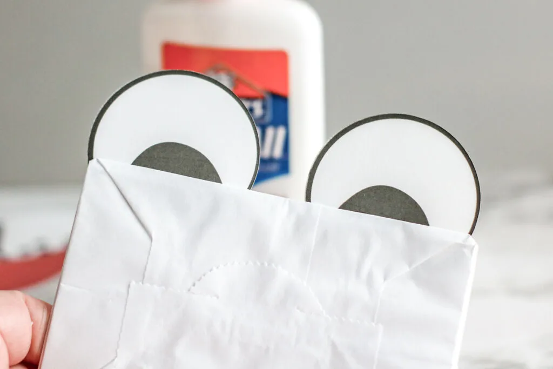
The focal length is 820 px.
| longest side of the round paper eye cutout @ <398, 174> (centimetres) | 5.4 |
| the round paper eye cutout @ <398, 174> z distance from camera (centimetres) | 27.0 |
